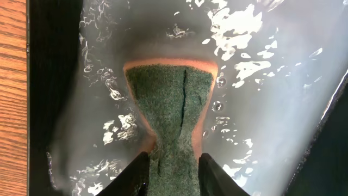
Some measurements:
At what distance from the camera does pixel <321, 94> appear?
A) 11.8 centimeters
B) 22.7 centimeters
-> A
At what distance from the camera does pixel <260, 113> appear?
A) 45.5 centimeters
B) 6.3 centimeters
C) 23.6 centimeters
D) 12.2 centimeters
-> D
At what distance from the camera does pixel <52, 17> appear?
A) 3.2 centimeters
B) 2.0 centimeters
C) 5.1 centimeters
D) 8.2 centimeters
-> D
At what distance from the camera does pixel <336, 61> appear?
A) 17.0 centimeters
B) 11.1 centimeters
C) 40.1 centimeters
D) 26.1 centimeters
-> B
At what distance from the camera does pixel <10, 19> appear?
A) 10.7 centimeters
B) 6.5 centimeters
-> A
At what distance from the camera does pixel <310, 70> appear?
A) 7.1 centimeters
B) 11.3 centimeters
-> B
